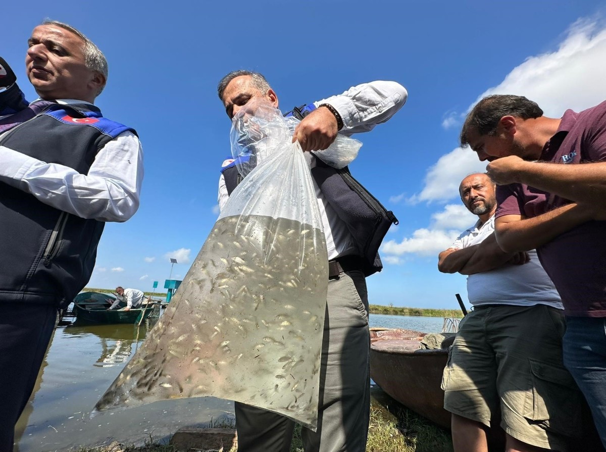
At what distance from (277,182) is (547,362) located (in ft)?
7.03

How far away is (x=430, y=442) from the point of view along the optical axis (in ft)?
11.3

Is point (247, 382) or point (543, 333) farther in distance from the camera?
point (543, 333)

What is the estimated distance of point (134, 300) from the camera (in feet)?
68.4

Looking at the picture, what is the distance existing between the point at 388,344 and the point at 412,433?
1626mm

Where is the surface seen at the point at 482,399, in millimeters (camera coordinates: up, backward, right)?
(-1279, -2291, 1322)

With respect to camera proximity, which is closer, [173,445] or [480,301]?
[480,301]

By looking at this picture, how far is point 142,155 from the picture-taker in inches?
76.9

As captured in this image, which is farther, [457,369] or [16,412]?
[457,369]

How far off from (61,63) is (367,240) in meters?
2.16

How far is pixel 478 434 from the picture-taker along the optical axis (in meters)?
2.23

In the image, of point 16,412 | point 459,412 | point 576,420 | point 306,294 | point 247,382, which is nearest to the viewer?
point 247,382

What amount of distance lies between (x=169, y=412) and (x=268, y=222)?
5.51 meters

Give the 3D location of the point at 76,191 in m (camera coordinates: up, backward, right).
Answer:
(0.17, -1.48, -1.08)

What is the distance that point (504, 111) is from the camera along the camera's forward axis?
2127mm

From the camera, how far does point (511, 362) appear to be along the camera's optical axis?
2156 mm

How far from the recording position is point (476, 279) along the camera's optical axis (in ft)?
8.81

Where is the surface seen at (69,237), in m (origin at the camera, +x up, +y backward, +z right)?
(-0.06, -1.56, -1.17)

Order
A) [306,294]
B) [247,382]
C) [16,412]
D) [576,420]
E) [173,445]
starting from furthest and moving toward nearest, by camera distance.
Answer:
[173,445] → [576,420] → [16,412] → [306,294] → [247,382]

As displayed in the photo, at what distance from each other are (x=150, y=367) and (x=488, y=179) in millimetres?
3632

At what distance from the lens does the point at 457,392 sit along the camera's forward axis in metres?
2.38

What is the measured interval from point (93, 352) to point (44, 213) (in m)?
11.7

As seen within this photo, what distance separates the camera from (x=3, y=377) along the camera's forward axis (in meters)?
1.35
